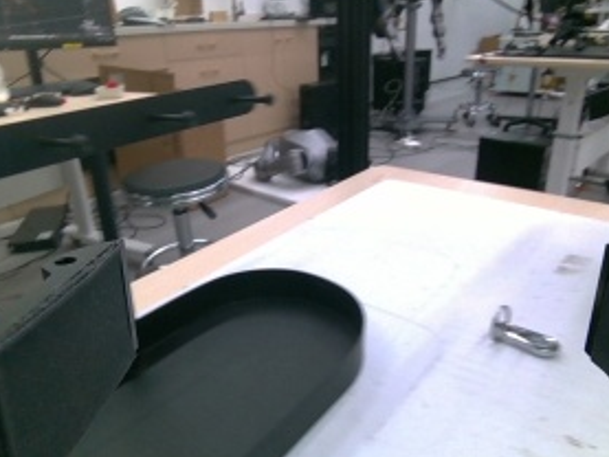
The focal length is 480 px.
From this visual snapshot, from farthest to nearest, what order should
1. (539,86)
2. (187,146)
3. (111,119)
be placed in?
(539,86) > (187,146) > (111,119)

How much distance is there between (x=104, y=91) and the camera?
1617 mm

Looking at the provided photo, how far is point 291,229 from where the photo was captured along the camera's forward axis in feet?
1.908

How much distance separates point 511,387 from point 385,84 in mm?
3702

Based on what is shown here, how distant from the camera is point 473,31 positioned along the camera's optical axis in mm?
4685

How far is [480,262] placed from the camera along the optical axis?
489 mm

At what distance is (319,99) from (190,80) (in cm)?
91.1

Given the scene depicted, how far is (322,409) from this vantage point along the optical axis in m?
0.304

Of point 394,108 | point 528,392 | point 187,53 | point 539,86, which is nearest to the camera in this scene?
point 528,392

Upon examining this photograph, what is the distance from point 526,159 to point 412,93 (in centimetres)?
177.0

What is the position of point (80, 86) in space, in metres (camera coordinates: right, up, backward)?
(-0.807, 0.511, -1.731)

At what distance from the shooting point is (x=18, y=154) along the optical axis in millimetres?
242

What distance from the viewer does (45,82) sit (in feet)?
5.748

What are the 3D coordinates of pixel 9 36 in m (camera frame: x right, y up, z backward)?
(-0.963, 0.629, -1.573)

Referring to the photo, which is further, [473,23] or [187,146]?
[473,23]

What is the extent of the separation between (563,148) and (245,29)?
6.656 ft

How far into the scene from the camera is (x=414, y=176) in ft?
2.605

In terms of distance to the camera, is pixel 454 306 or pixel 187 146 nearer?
pixel 454 306

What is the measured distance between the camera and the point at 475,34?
471.3 cm

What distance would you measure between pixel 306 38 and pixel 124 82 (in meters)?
1.740

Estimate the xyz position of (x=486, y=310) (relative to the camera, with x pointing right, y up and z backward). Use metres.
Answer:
(0.159, -0.072, -0.411)

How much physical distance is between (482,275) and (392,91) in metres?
3.538
